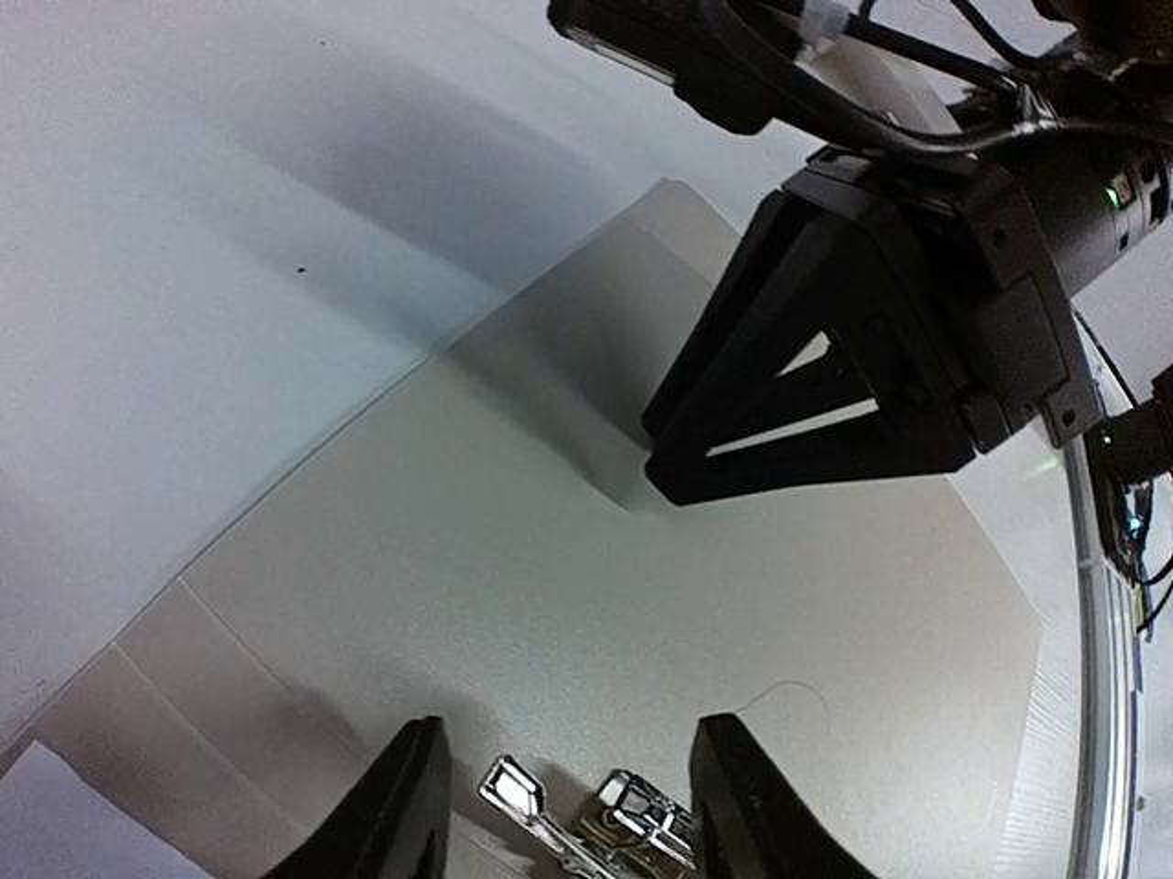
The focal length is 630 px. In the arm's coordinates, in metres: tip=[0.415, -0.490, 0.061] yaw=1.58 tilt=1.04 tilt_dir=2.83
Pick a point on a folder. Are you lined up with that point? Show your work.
Folder: at (552, 552)
Spot straight below the gripper: (477, 749)
Offset right in the image ≈ 0.016 m
Offset up in the image ≈ 0.050 m
Image right, in the arm's axes = (cos(yaw), sin(yaw)) = (cos(1.58), sin(1.58)) = (-0.009, 1.000)
Image up, in the arm's axes = (-sin(yaw), cos(yaw)) = (-1.000, -0.009)
Move = offset right · image right + offset up · image up = 0.016 · (-0.009, 1.000) + 0.050 · (-1.000, -0.009) = (-0.050, 0.016) m
Target = tip + move = (0.415, -0.490) + (-0.050, 0.016) = (0.365, -0.474) m
Distance to move = √((-0.050)² + 0.016²) = 0.052 m
Lined up (within 0.02 m)? 0.052 ≥ 0.02, so no
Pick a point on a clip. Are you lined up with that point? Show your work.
Clip: at (596, 817)
Spot straight below the gripper: (477, 749)
Offset right in the image ≈ 0.030 m
Offset up in the image ≈ -0.016 m
Image right, in the arm's axes = (cos(yaw), sin(yaw)) = (cos(1.58), sin(1.58)) = (-0.009, 1.000)
Image up, in the arm's axes = (-sin(yaw), cos(yaw)) = (-1.000, -0.009)
Move = offset right · image right + offset up · image up = 0.030 · (-0.009, 1.000) + (-0.016) · (-1.000, -0.009) = (0.016, 0.030) m
Target = tip + move = (0.415, -0.490) + (0.016, 0.030) = (0.431, -0.460) m
Distance to move = √(0.016² + 0.030²) = 0.034 m
Lined up (within 0.02 m)? 0.034 ≥ 0.02, so no
